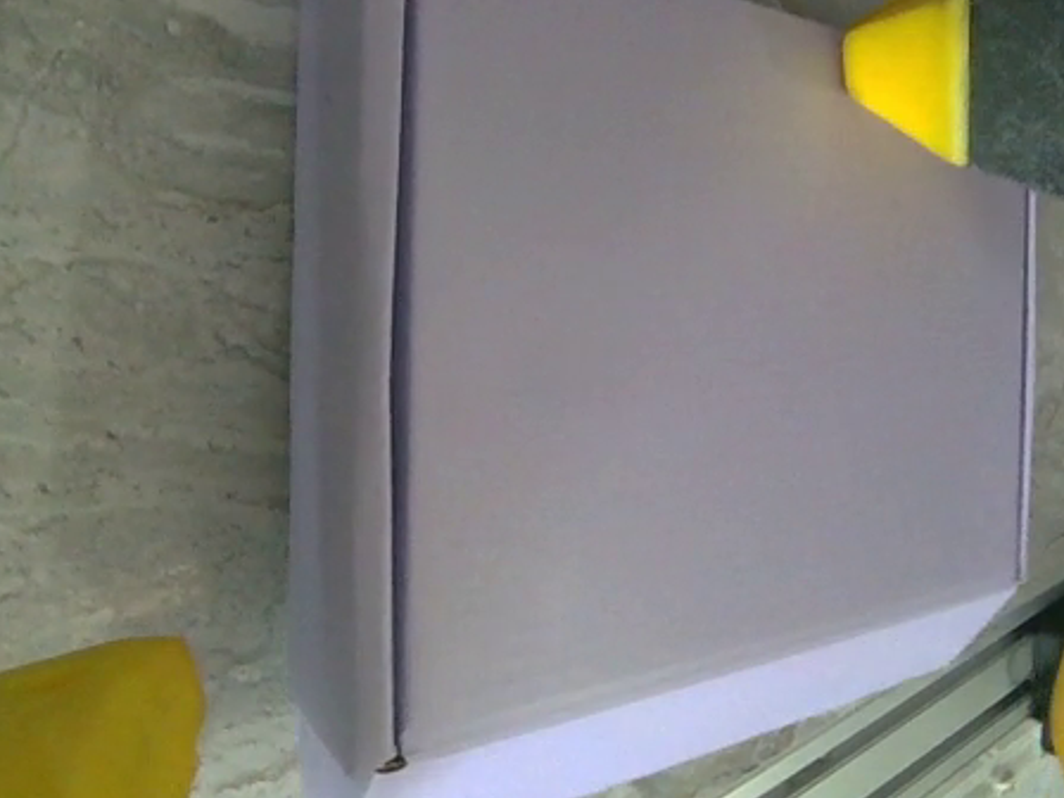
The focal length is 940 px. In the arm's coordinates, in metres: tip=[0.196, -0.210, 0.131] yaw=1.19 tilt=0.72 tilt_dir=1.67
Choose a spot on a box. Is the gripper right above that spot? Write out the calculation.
Box: pixel (663, 347)
Spot straight below the gripper: (332, 497)
Offset right in the image ~ 0.065 m
Offset up in the image ~ 0.020 m
Image right, in the arm's axes = (cos(yaw), sin(yaw)) = (cos(1.19), sin(1.19)) = (0.372, 0.928)
Image up, in the arm's axes = (-sin(yaw), cos(yaw)) = (-0.928, 0.372)
Move = offset right * image right + offset up * image up = 0.065 * (0.372, 0.928) + 0.020 * (-0.928, 0.372) = (0.006, 0.068) m
Target = tip + move = (0.196, -0.210) + (0.006, 0.068) = (0.202, -0.142) m
Distance to move = sqrt(0.006**2 + 0.068**2) = 0.068 m
Lined up (within 0.02 m)? 0.068 >= 0.02, so no
